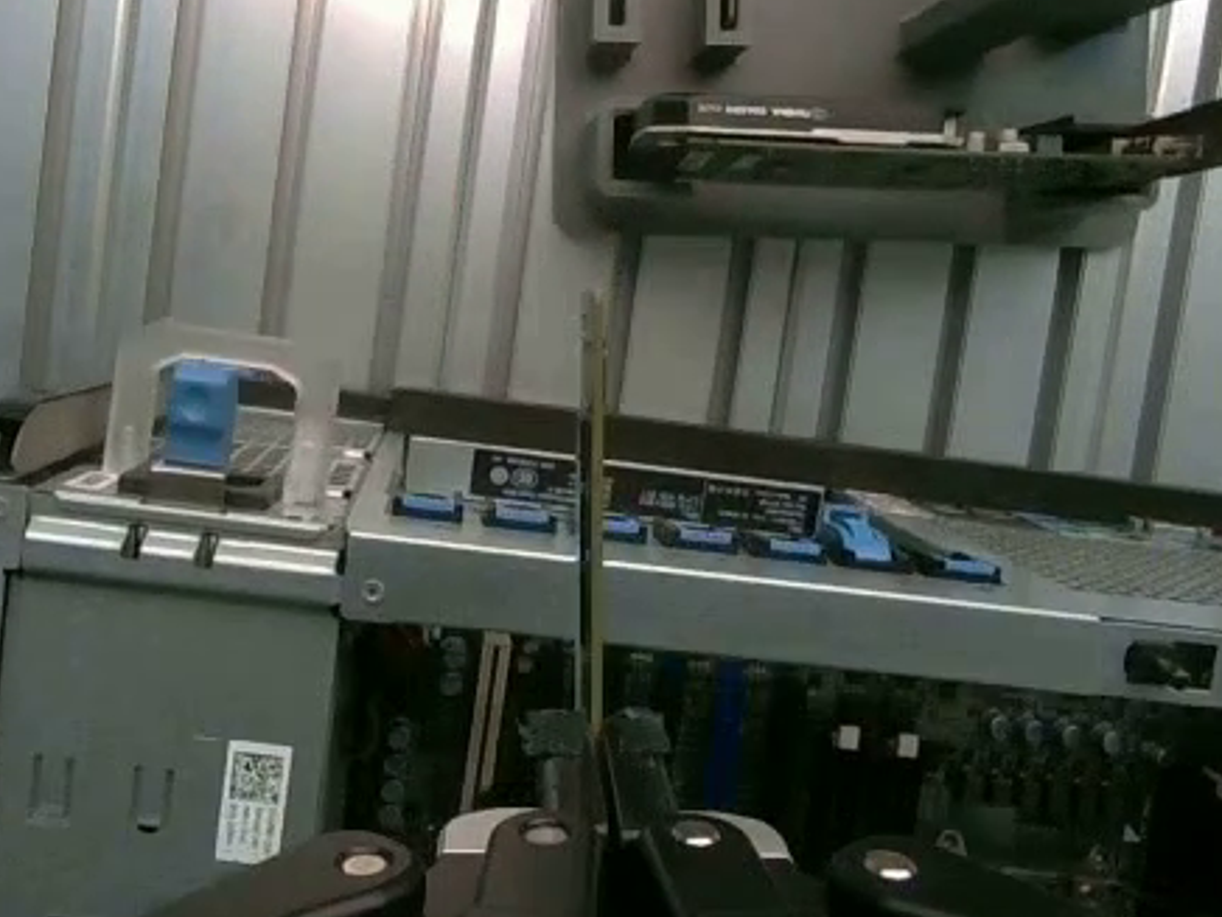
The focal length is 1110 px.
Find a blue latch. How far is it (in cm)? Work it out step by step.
Location: (203, 388)
Edge pixels: (197, 466), (206, 360)
Span in pixels = √((206 - 197)² + (466 - 360)²) = 106 px
True span ≈ 2.2 cm
Distance = focal length × true span / span in pixels = 1110 × 2.2 / 106 = 23.0 cm
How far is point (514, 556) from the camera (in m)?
0.22
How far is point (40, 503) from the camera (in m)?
0.21
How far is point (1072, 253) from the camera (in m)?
0.39
